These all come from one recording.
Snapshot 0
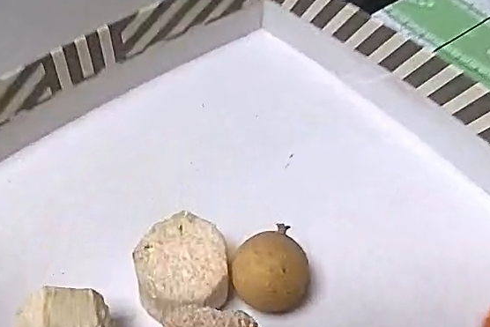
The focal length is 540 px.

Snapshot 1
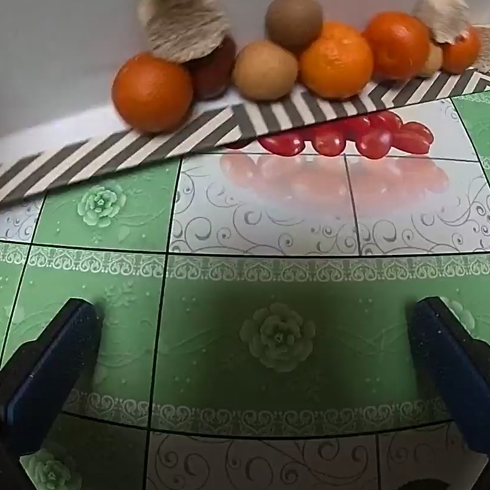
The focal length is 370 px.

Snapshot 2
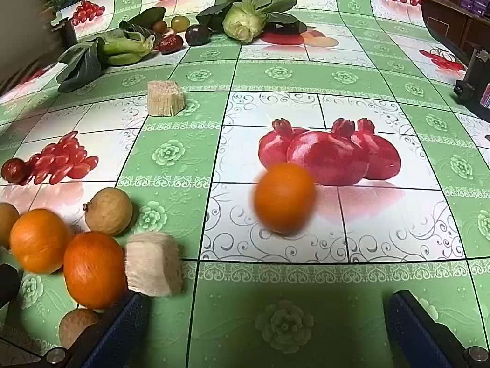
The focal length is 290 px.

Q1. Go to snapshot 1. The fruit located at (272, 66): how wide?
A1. approx. 1.0 in

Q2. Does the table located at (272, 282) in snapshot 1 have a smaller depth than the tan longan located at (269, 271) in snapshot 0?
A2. yes

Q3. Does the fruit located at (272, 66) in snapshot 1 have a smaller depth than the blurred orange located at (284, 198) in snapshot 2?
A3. no

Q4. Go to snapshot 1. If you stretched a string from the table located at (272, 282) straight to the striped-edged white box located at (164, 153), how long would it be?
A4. approx. 2.6 in

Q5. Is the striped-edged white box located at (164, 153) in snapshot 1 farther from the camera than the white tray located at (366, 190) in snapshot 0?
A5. no

